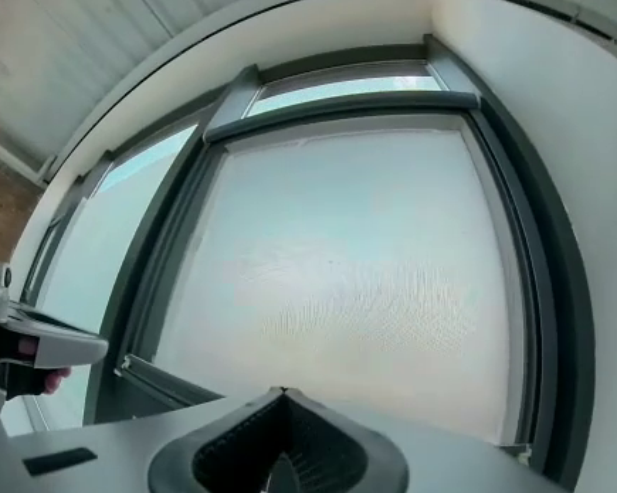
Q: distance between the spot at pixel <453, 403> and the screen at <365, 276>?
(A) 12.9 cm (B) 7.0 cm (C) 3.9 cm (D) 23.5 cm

D

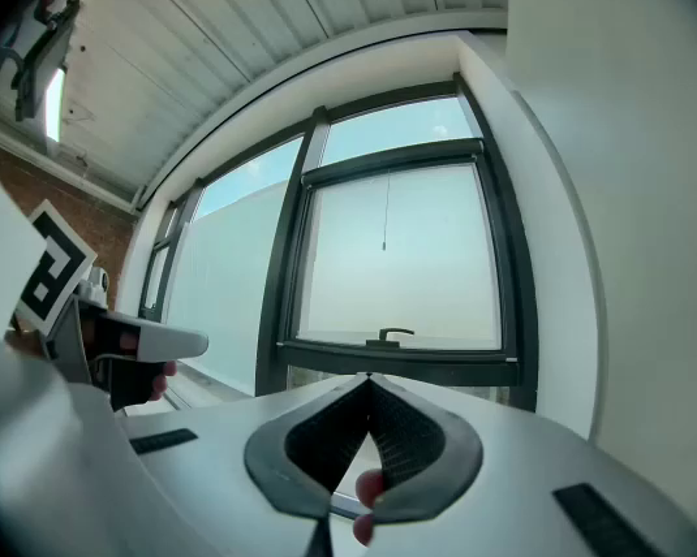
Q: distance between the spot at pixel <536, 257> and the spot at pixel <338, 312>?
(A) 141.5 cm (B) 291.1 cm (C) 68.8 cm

C

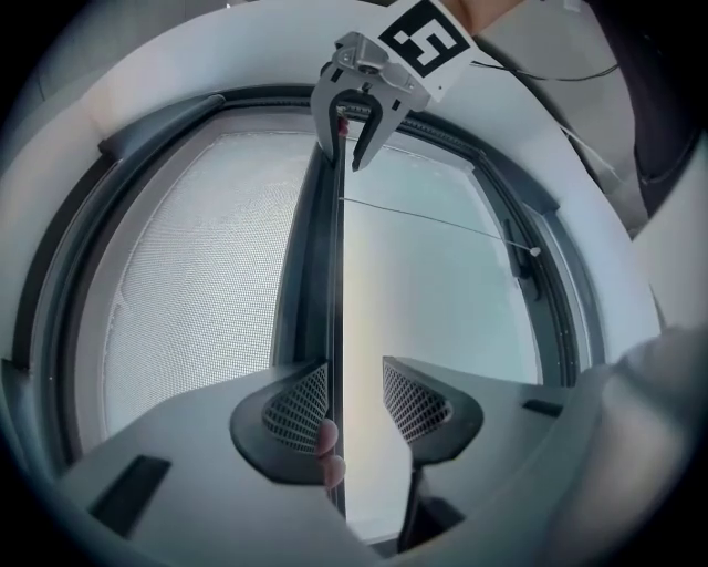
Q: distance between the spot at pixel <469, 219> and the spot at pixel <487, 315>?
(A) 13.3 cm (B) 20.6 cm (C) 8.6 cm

B

